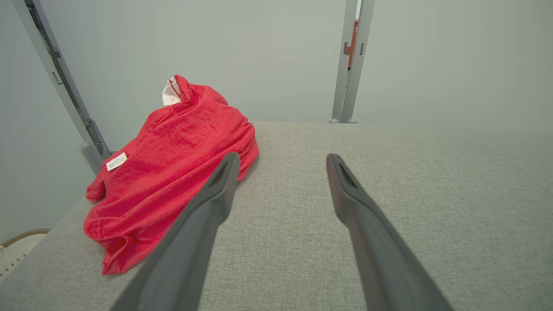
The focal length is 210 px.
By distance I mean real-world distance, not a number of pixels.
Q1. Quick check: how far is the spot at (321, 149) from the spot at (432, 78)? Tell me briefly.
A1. Roughly 594 mm.

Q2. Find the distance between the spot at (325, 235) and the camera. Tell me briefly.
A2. About 228 mm from the camera.

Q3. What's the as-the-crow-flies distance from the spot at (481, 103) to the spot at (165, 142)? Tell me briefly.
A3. Straight line: 985 mm.

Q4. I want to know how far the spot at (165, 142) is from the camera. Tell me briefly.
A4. Maybe 292 mm.

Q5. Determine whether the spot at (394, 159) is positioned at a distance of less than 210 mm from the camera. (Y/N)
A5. N.

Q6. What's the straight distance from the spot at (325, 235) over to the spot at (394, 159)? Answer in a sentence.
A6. The distance is about 192 mm.

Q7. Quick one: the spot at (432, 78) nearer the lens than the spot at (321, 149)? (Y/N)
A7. N.

